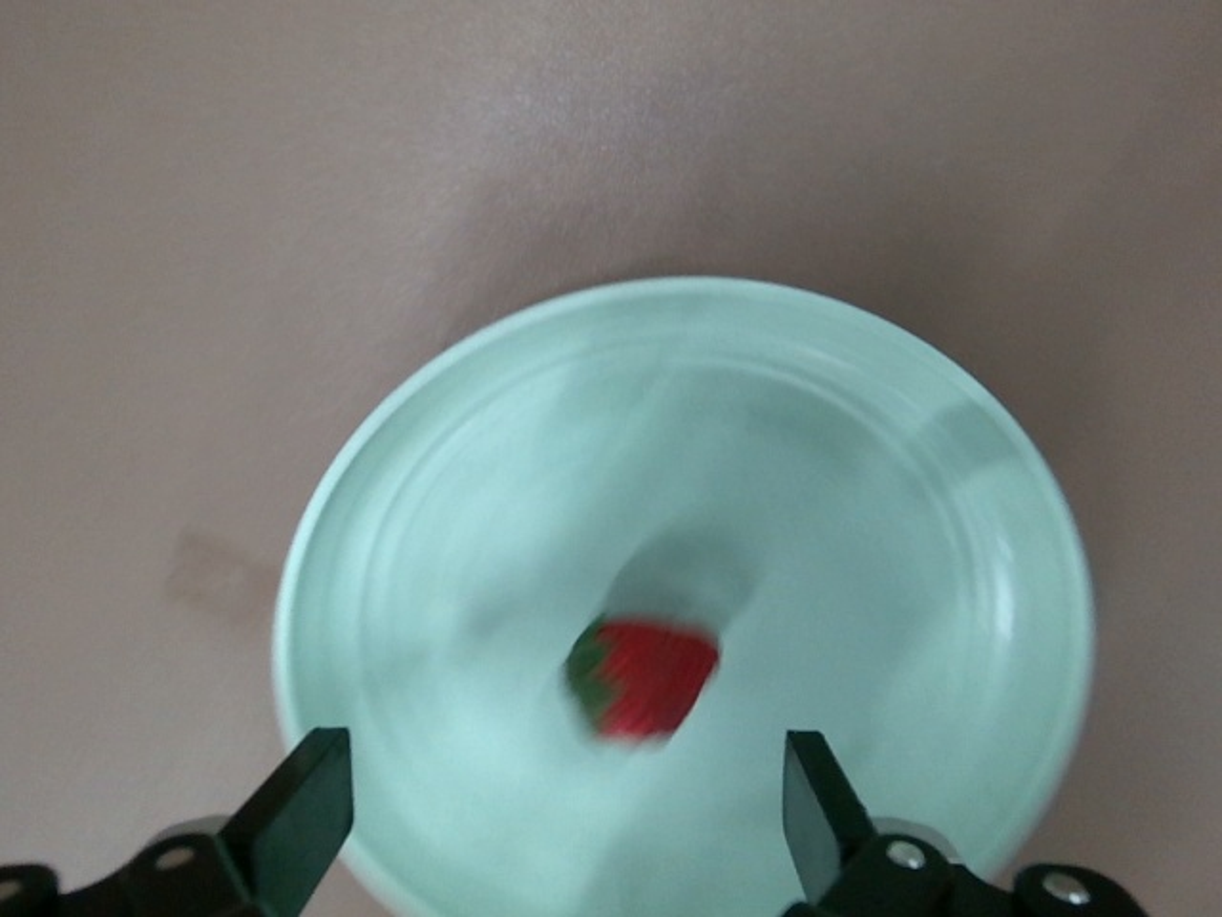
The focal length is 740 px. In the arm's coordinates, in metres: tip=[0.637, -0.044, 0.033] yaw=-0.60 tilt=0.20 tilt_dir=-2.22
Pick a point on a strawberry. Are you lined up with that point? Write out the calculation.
Strawberry: at (638, 673)
Where the gripper would land: (574, 708)
Offset right in the image ≈ 0.015 m
Offset up in the image ≈ 0.009 m
Image right, in the arm's axes = (cos(yaw), sin(yaw)) = (cos(-0.60), sin(-0.60)) = (0.825, -0.565)
Image up, in the arm's axes = (-sin(yaw), cos(yaw)) = (0.565, 0.825)
Move = offset right × image right + offset up × image up = 0.015 × (0.825, -0.565) + 0.009 × (0.565, 0.825) = (0.017, -0.001) m
New position = tip + move = (0.637, -0.044) + (0.017, -0.001) = (0.654, -0.045) m
Length of the move = √(0.017² + (-0.001)²) = 0.017 m
Lined up (within 0.02 m)? 0.017 < 0.02, so yes
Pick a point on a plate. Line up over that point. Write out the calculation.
Plate: at (739, 457)
Where the gripper would land: (574, 708)
Offset right in the image ≈ 0.042 m
Offset up in the image ≈ 0.054 m
Image right, in the arm's axes = (cos(yaw), sin(yaw)) = (cos(-0.60), sin(-0.60)) = (0.825, -0.565)
Image up, in the arm's axes = (-sin(yaw), cos(yaw)) = (0.565, 0.825)
Move = offset right × image right + offset up × image up = 0.042 × (0.825, -0.565) + 0.054 × (0.565, 0.825) = (0.065, 0.021) m
New position = tip + move = (0.637, -0.044) + (0.065, 0.021) = (0.702, -0.023) m
Length of the move = √(0.065² + 0.021²) = 0.068 m
Already lined up (within 0.02 m)? 0.068 ≥ 0.02, so no
